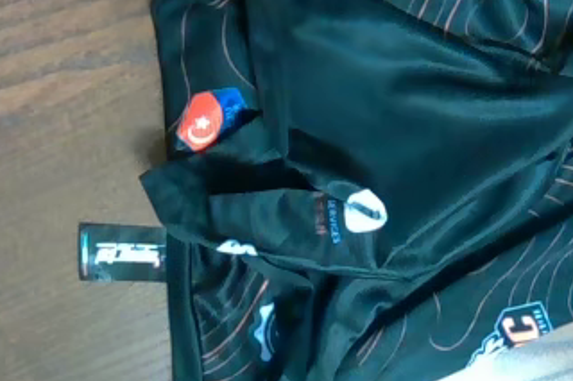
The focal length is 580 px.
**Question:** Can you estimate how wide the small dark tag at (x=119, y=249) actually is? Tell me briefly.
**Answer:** Maybe 29mm.

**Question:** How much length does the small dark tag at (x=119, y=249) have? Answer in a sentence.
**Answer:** It's about 45mm long.

